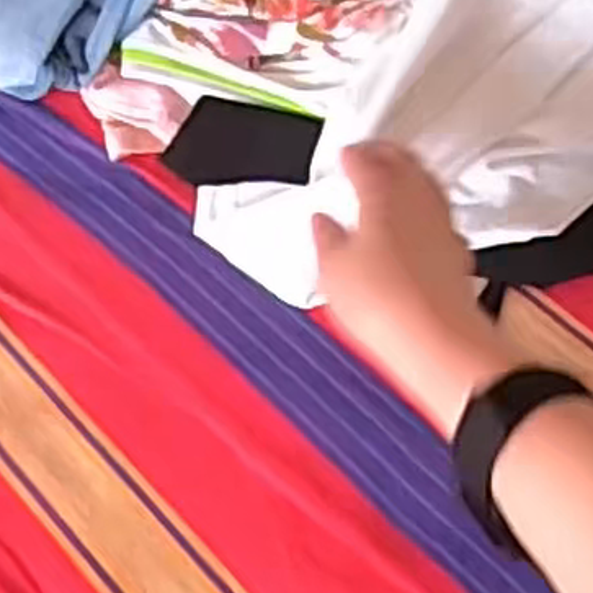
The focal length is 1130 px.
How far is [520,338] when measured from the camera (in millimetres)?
610

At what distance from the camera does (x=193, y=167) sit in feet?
2.230

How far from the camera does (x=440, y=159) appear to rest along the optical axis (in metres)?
0.639

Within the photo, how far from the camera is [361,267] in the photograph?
0.503 meters

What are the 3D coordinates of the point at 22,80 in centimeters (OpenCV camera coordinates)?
(-17.2, -13.5, 69.6)

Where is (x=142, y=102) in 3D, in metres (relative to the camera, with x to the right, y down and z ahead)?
(-0.096, -0.122, 0.699)

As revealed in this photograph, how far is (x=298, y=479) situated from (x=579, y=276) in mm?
190

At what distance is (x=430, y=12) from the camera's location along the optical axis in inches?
24.57

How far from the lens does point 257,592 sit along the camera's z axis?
0.555m

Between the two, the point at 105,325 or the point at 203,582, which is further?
the point at 105,325

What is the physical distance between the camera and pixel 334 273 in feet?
1.677

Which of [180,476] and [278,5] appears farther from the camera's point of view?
[278,5]

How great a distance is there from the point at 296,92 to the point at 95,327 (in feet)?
0.599

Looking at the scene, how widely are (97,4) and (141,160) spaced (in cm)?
10.9

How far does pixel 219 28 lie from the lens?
689 mm

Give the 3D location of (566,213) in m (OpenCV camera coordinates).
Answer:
(0.153, -0.047, 0.638)

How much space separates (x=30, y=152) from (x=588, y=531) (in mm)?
441

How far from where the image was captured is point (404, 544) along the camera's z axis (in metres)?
0.554

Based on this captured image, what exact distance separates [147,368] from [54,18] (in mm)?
235

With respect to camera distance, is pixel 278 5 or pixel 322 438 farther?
pixel 278 5

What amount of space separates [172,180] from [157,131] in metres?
0.037
